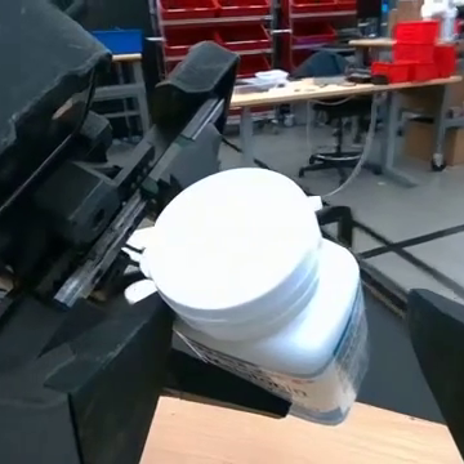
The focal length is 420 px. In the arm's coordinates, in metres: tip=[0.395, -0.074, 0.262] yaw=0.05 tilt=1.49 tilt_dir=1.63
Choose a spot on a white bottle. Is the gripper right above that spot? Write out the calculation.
White bottle: at (257, 282)
Going straight down, the gripper lands at: (289, 305)
Offset right in the picture ~ -0.007 m
Offset up in the picture ~ -0.014 m, after correcting for the viewing angle (in raw pixels, the point is above the landing spot)
Picture right, in the arm's axes = (cos(yaw), sin(yaw)) = (cos(0.05), sin(0.05)) = (0.999, 0.050)
Picture up, in the arm's axes = (-sin(yaw), cos(yaw)) = (-0.050, 0.999)
Move = offset right * picture right + offset up * picture up = -0.007 * (0.999, 0.050) + (-0.014) * (-0.050, 0.999) = (-0.006, -0.014) m
Target = tip + move = (0.395, -0.074) + (-0.006, -0.014) = (0.389, -0.088) m
Distance to move = sqrt((-0.006)**2 + (-0.014)**2) = 0.015 m
Lined up (within 0.02 m)? 0.015 < 0.02, so yes
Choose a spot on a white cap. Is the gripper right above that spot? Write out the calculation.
White cap: at (231, 262)
Going straight down, the gripper lands at: (289, 305)
Offset right in the picture ~ -0.012 m
Offset up in the picture ~ -0.008 m, after correcting for the viewing angle (in raw pixels, the point is above the landing spot)
Picture right, in the arm's axes = (cos(yaw), sin(yaw)) = (cos(0.05), sin(0.05)) = (0.999, 0.050)
Picture up, in the arm's axes = (-sin(yaw), cos(yaw)) = (-0.050, 0.999)
Move = offset right * picture right + offset up * picture up = -0.012 * (0.999, 0.050) + (-0.008) * (-0.050, 0.999) = (-0.012, -0.009) m
Target = tip + move = (0.395, -0.074) + (-0.012, -0.009) = (0.383, -0.083) m
Distance to move = sqrt((-0.012)**2 + (-0.009)**2) = 0.015 m
Lined up (within 0.02 m)? 0.015 < 0.02, so yes
